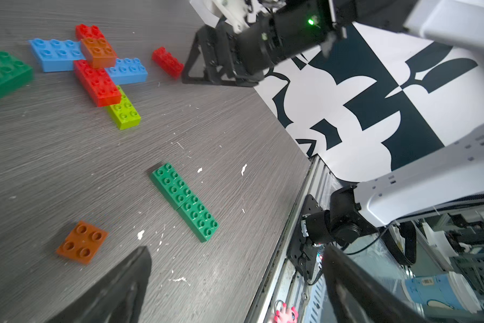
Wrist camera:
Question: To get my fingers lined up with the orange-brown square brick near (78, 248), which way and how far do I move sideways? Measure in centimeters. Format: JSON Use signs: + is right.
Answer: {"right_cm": -16.0}

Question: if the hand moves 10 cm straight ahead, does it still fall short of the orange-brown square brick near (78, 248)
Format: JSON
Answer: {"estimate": false}

